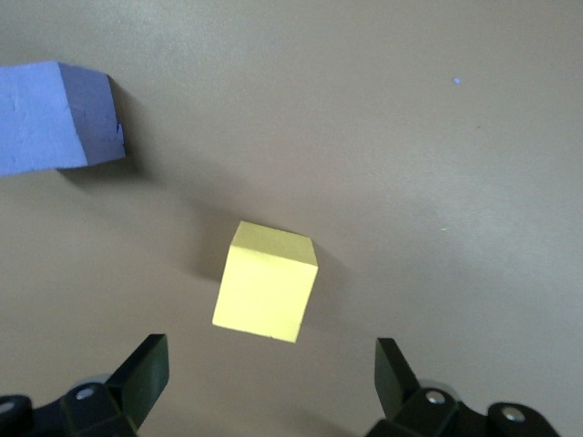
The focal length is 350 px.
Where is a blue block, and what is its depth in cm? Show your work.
Position in the image: (57, 111)
Opposite edges: (51, 61), (63, 168)
Size in pixels = √((63 − 51)² + (168 − 61)²) = 108 px
Actual size ≈ 6.2 cm
Distance from the camera = focal length × actual size / size in pixels = 350 × 6.2 / 108 = 20.1 cm
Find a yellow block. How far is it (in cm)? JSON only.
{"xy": [271, 264], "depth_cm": 23.4}
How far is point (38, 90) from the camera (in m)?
0.208
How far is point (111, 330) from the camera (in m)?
0.314
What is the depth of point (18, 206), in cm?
28.4
